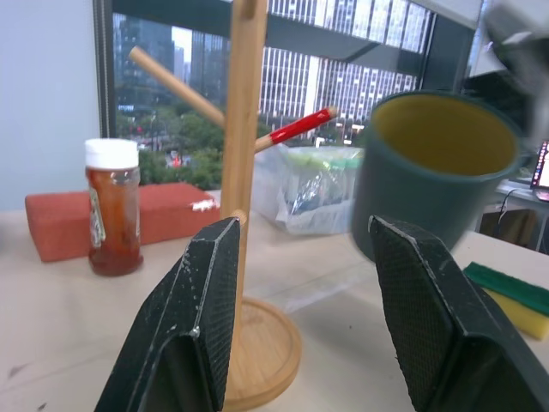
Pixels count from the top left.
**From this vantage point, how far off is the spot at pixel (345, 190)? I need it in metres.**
0.570 metres

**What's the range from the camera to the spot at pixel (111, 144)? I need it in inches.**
13.6 inches

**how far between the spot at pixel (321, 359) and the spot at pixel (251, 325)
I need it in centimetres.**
6.7 centimetres

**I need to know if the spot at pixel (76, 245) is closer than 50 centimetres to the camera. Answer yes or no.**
Yes

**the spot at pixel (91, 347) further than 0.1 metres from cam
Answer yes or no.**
Yes

